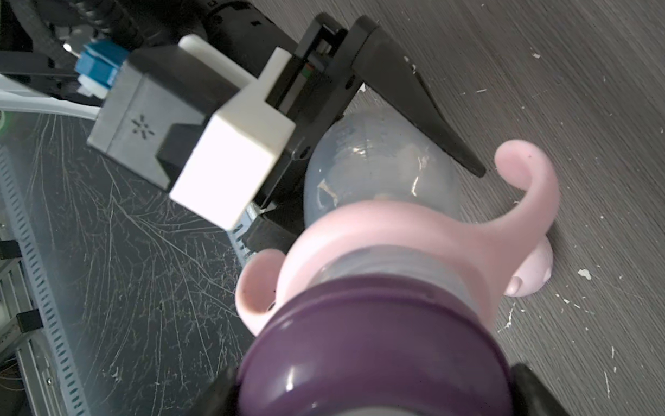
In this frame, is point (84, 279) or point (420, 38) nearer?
point (420, 38)

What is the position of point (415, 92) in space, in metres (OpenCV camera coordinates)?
(0.038, -0.049, 0.158)

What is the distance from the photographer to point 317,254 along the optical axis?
104 mm

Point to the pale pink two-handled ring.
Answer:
[384, 234]

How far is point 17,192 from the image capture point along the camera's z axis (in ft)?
2.254

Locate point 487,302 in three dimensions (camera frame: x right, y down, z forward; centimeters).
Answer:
(4.6, 2.6, 10.5)

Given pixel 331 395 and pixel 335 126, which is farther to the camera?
pixel 335 126

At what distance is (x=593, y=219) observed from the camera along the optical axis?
0.984ft

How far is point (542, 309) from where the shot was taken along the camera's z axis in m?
0.323

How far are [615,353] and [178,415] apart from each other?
0.516 metres

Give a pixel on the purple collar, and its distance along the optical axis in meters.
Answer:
(371, 370), 0.075 meters

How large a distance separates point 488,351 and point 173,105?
97mm

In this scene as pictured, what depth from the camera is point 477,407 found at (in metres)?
0.075

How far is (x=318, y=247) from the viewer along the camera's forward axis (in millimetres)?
104

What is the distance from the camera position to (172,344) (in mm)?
532

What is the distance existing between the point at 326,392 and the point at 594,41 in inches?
14.39

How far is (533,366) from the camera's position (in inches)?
12.95

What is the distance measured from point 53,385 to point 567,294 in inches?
29.18

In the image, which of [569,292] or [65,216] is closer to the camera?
[569,292]
